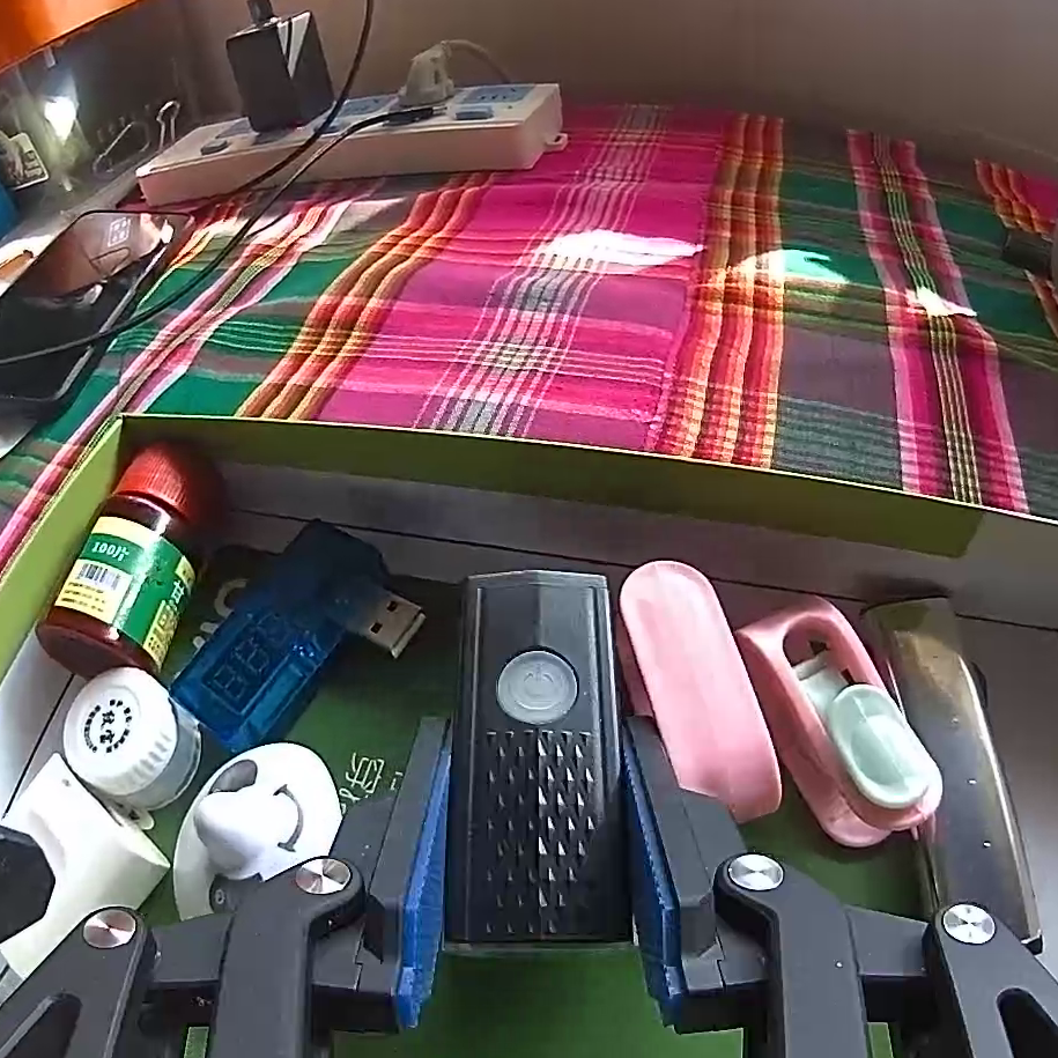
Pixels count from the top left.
At the same range, which of the round power button at (535, 690) or the black remote would return more points to a depth camera?
the black remote

A snug case is made for the round power button at (535, 690) and another for the black remote. Which case should the gripper reach for to store the black remote, the smaller box or the bigger box?
the bigger box

